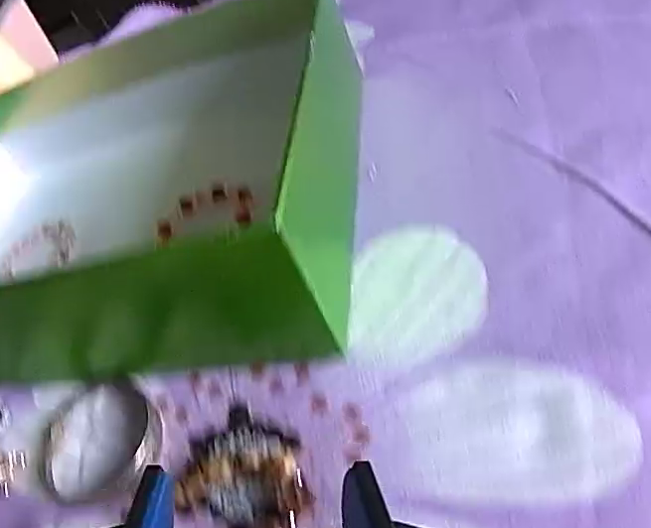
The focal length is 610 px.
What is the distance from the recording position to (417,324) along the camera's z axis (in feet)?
0.761

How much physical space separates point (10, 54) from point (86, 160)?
0.451 ft

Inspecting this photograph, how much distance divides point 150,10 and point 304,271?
0.473m

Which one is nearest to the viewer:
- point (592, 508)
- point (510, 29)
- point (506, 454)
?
point (592, 508)

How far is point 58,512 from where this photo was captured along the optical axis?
0.220 m

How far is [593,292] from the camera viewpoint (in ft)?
0.708

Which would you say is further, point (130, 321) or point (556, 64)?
point (556, 64)

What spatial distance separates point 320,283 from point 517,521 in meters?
0.102

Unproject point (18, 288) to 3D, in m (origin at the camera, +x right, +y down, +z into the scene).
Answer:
(-0.115, 0.007, 0.209)

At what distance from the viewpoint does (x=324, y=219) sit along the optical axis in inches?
8.93

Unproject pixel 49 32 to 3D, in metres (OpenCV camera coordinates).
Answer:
(-1.167, -1.043, 2.339)

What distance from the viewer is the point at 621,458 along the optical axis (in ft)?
0.563

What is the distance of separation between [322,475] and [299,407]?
0.030m

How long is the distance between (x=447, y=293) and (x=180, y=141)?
214 millimetres

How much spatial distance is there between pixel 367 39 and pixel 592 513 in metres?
0.332

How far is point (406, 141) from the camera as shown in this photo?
31.0cm

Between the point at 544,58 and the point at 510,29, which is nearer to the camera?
the point at 544,58

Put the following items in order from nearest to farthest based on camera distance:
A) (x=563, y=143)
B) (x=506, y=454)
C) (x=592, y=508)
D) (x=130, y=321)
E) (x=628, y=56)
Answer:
(x=592, y=508), (x=506, y=454), (x=130, y=321), (x=563, y=143), (x=628, y=56)

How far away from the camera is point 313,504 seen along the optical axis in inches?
7.54

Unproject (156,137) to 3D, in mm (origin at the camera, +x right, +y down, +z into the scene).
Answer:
(-110, -86, 389)

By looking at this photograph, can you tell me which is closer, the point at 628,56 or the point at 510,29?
the point at 628,56

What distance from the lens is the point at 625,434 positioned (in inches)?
6.95

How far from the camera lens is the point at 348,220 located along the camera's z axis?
0.262 metres
